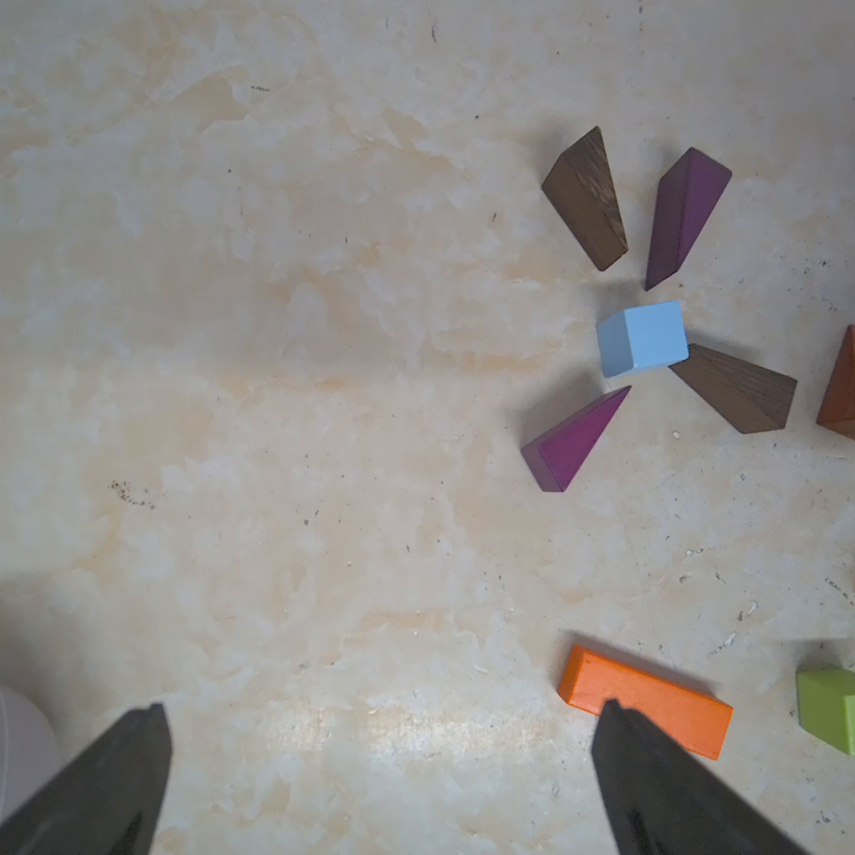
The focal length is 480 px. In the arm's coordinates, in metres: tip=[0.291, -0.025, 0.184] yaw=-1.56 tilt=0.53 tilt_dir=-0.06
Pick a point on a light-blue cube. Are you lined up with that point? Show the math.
Light-blue cube: at (644, 343)
Spot straight below the gripper: (356, 569)
Error right in the picture ≈ 0.149 m
Error up in the picture ≈ 0.112 m
Picture right, in the arm's axes = (cos(yaw), sin(yaw)) = (cos(-1.56), sin(-1.56)) = (0.011, -1.000)
Picture up, in the arm's axes = (-sin(yaw), cos(yaw)) = (1.000, 0.011)
Move = error right * picture right + error up * picture up = 0.149 * (0.011, -1.000) + 0.112 * (1.000, 0.011) = (0.114, -0.148) m
New position = tip + move = (0.291, -0.025) + (0.114, -0.148) = (0.405, -0.173) m
Distance to move = sqrt(0.114^2 + (-0.148)^2) = 0.187 m
Lined up (within 0.02 m)? 0.187 >= 0.02, so no
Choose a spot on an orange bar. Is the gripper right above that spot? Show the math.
Orange bar: at (687, 714)
Spot straight below the gripper: (356, 569)
Error right in the picture ≈ 0.176 m
Error up in the picture ≈ -0.072 m
Picture right, in the arm's axes = (cos(yaw), sin(yaw)) = (cos(-1.56), sin(-1.56)) = (0.011, -1.000)
Picture up, in the arm's axes = (-sin(yaw), cos(yaw)) = (1.000, 0.011)
Move = error right * picture right + error up * picture up = 0.176 * (0.011, -1.000) + (-0.072) * (1.000, 0.011) = (-0.070, -0.177) m
New position = tip + move = (0.291, -0.025) + (-0.070, -0.177) = (0.221, -0.202) m
Distance to move = sqrt((-0.070)^2 + (-0.177)^2) = 0.190 m
Lined up (within 0.02 m)? 0.190 >= 0.02, so no
